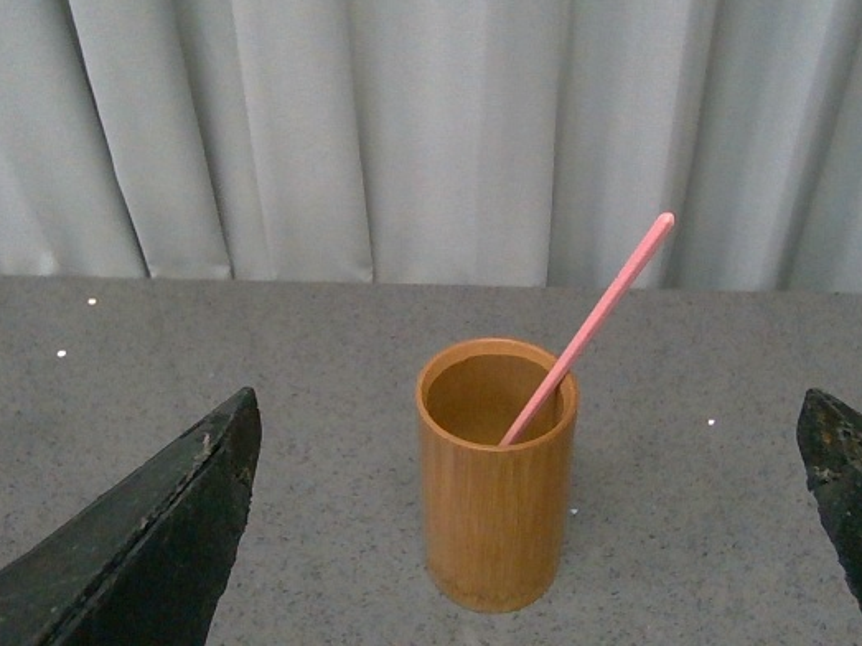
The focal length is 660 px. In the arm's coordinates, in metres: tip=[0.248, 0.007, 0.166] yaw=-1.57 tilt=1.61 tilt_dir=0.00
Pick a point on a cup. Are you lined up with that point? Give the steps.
Cup: pixel (496, 501)
Going straight down, the gripper lands: below the image
Gap right in the image ≈ 0.003 m
Gap up in the image ≈ 0.144 m
Image right, in the arm's axes = (cos(yaw), sin(yaw)) = (cos(-1.57), sin(-1.57)) = (0.001, -1.000)
Image up, in the arm's axes = (-sin(yaw), cos(yaw)) = (1.000, 0.001)
Move = gap right × image right + gap up × image up = 0.003 × (0.001, -1.000) + 0.144 × (1.000, 0.001) = (0.144, -0.003) m
Goal = tip + move = (0.248, 0.007) + (0.144, -0.003) = (0.392, 0.004) m
Distance to move = √(0.144² + (-0.003)²) = 0.144 m
Lined up (within 0.02 m)? 0.144 ≥ 0.02, so no
